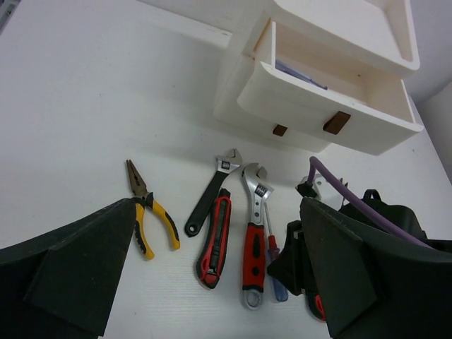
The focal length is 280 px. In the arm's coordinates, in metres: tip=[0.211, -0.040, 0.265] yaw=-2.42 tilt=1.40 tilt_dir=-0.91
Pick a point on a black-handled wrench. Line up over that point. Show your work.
Black-handled wrench: at (229, 162)
Going straight down, the gripper lands at: (154, 277)
Error right in the picture ≈ 0.109 m
Error up in the picture ≈ 0.204 m
Picture right, in the arm's axes = (cos(yaw), sin(yaw)) = (cos(-2.42), sin(-2.42)) = (-0.751, -0.661)
Picture up, in the arm's axes = (-sin(yaw), cos(yaw)) = (0.661, -0.751)
Move = error right · picture right + error up · picture up = 0.109 · (-0.751, -0.661) + 0.204 · (0.661, -0.751) = (0.053, -0.225) m
New position = tip + move = (0.211, -0.040) + (0.053, -0.225) = (0.264, -0.265) m
Length of the move = √(0.053² + (-0.225)²) = 0.231 m
Lined up already (within 0.02 m)? 0.231 ≥ 0.02, so no
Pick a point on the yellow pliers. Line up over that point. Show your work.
Yellow pliers: at (143, 198)
Going straight down, the gripper lands at: (154, 277)
Error right in the picture ≈ -0.031 m
Error up in the picture ≈ 0.111 m
Picture right, in the arm's axes = (cos(yaw), sin(yaw)) = (cos(-2.42), sin(-2.42)) = (-0.751, -0.661)
Picture up, in the arm's axes = (-sin(yaw), cos(yaw)) = (0.661, -0.751)
Move = error right · picture right + error up · picture up = -0.031 · (-0.751, -0.661) + 0.111 · (0.661, -0.751) = (0.097, -0.063) m
New position = tip + move = (0.211, -0.040) + (0.097, -0.063) = (0.308, -0.103) m
Length of the move = √(0.097² + (-0.063)²) = 0.116 m
Lined up already (within 0.02 m)? 0.116 ≥ 0.02, so no
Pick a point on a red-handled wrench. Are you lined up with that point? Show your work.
Red-handled wrench: at (253, 176)
Going straight down, the gripper lands at: (154, 277)
Error right in the picture ≈ 0.153 m
Error up in the picture ≈ 0.183 m
Picture right, in the arm's axes = (cos(yaw), sin(yaw)) = (cos(-2.42), sin(-2.42)) = (-0.751, -0.661)
Picture up, in the arm's axes = (-sin(yaw), cos(yaw)) = (0.661, -0.751)
Move = error right · picture right + error up · picture up = 0.153 · (-0.751, -0.661) + 0.183 · (0.661, -0.751) = (0.006, -0.239) m
New position = tip + move = (0.211, -0.040) + (0.006, -0.239) = (0.217, -0.279) m
Length of the move = √(0.006² + (-0.239)²) = 0.239 m
Lined up (within 0.02 m)? 0.239 ≥ 0.02, so no
